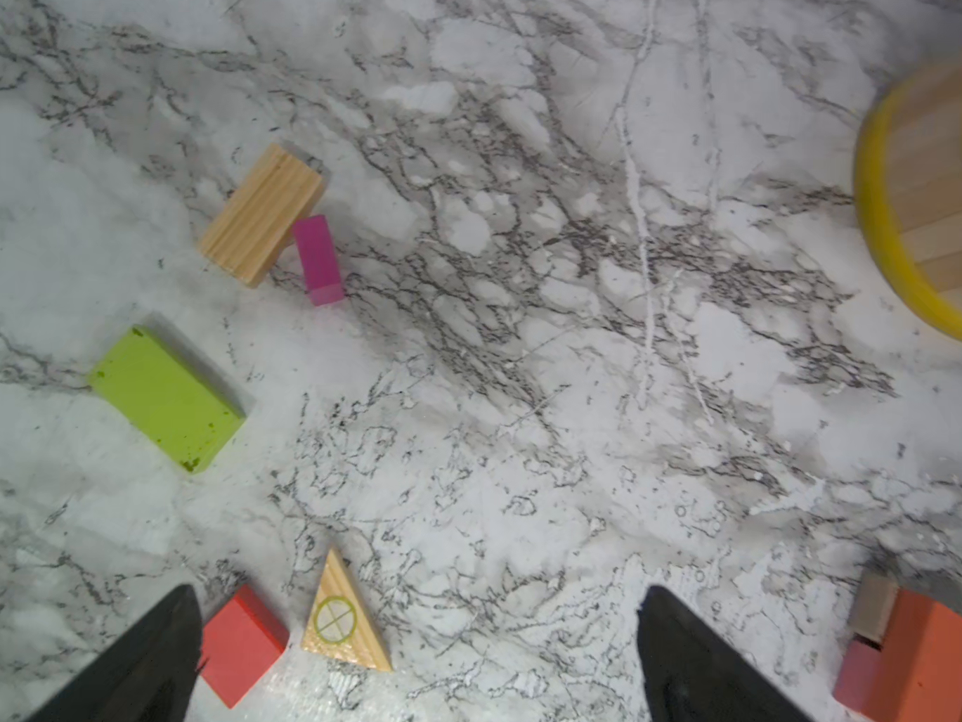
If an object at the centre and the tan slab @ (262, 214) were listed from right to left, would the tan slab @ (262, 214) be listed before or after the centre object?
(1) after (2) before
(1)
Treating the picture as a map oriented with south at the top, which is further south: the lime-green slab @ (166, 398) or the pink block @ (317, 259)?
(1) the lime-green slab (2) the pink block
(2)
From the camera's angle, does the pink block @ (317, 259) head right if it's pushed away from the lime-green slab @ (166, 398)?
(1) no (2) yes
(2)
Would light from a torch held at the lime-green slab @ (166, 398) have to travel right or left across the picture to reach the pink block @ (317, 259)?
(1) right (2) left
(1)
